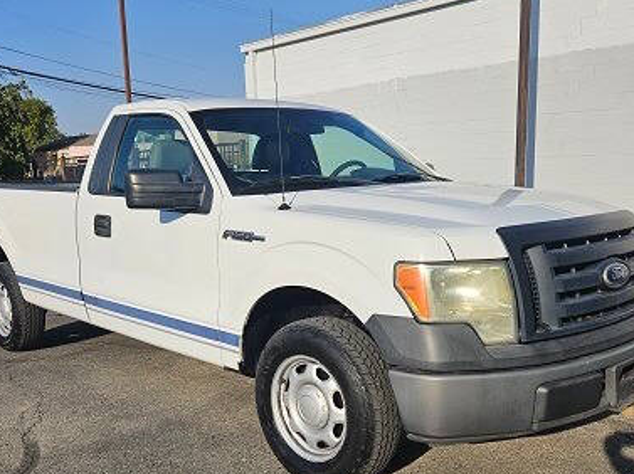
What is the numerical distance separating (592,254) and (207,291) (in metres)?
1.98

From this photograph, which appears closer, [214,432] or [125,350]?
[214,432]

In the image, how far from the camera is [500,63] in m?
11.6

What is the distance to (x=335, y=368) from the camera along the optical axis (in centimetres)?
315

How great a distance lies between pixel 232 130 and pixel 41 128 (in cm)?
4287

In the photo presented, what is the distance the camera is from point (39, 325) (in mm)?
5921

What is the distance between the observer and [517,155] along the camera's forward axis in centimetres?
1054

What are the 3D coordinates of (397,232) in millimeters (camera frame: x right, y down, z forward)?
(334, -16, 3038)

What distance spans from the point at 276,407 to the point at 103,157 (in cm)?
228

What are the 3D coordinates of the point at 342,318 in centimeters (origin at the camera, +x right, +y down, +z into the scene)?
(12, 37, 333)

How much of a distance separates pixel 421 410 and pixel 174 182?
1.78m

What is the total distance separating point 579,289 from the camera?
3.14 metres

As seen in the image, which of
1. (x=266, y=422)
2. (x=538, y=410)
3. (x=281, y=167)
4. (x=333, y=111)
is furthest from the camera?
(x=333, y=111)

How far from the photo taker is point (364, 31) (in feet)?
44.6

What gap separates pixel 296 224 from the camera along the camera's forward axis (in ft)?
11.3

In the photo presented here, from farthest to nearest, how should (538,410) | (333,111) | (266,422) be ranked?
(333,111)
(266,422)
(538,410)

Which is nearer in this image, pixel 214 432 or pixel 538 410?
pixel 538 410

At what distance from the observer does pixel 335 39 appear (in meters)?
14.2

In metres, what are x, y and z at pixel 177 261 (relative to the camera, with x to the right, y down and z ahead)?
(-0.80, 0.14, 4.16)

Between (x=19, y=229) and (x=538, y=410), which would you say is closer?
(x=538, y=410)

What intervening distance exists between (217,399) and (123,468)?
3.57ft

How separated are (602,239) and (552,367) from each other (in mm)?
761

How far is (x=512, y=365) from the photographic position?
290 cm
